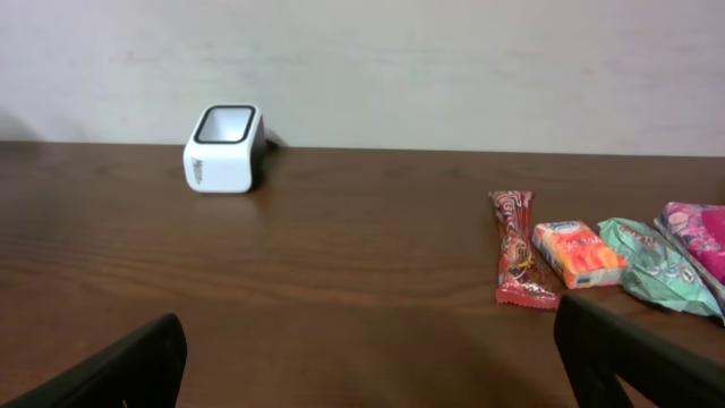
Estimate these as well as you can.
In order to align with the orange packet, should the arm translate left or right? Format: JSON -> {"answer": "right"}
How far off are the gripper fingertips from the teal pack? In centimeters, please. Format: JSON -> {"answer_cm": 32.3}
Please tell me the depth of the orange packet as seen from the camera. In centimeters, please. Format: JSON -> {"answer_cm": 32.5}
